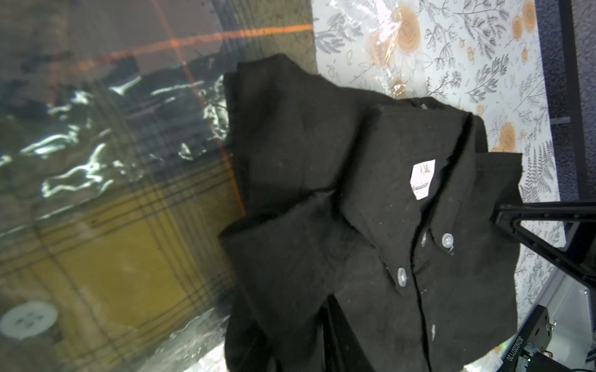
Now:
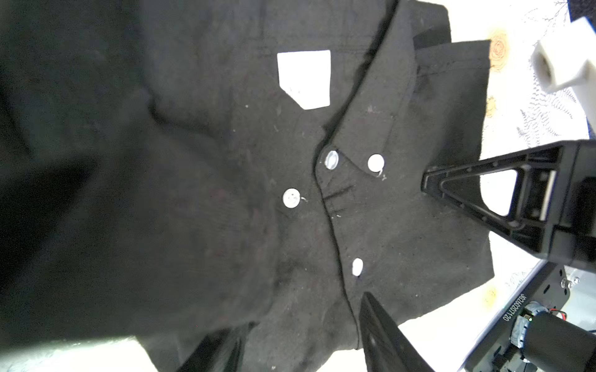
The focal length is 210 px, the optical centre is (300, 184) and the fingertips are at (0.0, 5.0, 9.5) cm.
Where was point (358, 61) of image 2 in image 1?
[444, 163]
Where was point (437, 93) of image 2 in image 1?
[489, 186]
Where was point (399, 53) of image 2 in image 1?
[468, 159]
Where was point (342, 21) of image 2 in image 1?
[443, 140]
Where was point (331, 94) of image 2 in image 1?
[430, 188]
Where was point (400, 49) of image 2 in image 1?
[469, 156]
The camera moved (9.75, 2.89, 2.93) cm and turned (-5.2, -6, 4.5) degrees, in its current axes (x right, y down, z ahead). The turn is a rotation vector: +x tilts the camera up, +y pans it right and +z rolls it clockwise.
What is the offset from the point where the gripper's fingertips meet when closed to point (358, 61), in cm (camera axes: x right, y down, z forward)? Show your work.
Match in image 1: (444, 163)
Lens distortion: small
Corrected for the turn = (444, 163) rotated by (5.2, 6, -4.5) degrees = (479, 128)
Parallax in x = 479 - 358 = 121 px
Pixels from centre = 479 - 300 = 179 px
Depth = (focal length * move right - pixels from centre * move ahead) / parallax = (210 * 9.75 - 179 * 2.93) / 121 = (2047.5 - 524.47) / 121 = 1523.03 / 121 = 12.6 cm
Right of the camera: about 3.5 cm
Down from the camera: about -7.0 cm
From the fingertips = (right, down, depth) - fingertips = (3.5, -7.0, 12.6) - (0.0, 5.0, 9.5) = (3.5, -12.0, 3.1) cm
Is that point where the fingertips would close? no
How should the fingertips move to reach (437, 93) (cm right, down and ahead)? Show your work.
Match in image 1: (489, 186)
Lens distortion: small
Corrected for the turn = (489, 186) rotated by (5.2, 6, -4.5) degrees = (533, 149)
Parallax in x = 533 - 437 = 96 px
Pixels from centre = 533 - 300 = 233 px
Depth = (focal length * move right - pixels from centre * move ahead) / parallax = (210 * 9.75 - 233 * 2.93) / 96 = (2047.5 - 682.69) / 96 = 1364.81 / 96 = 14.2 cm
Right of the camera: about 9.2 cm
Down from the camera: about -5.8 cm
From the fingertips = (right, down, depth) - fingertips = (9.2, -5.8, 14.2) - (0.0, 5.0, 9.5) = (9.2, -10.8, 4.7) cm
Is that point where the fingertips would close? no
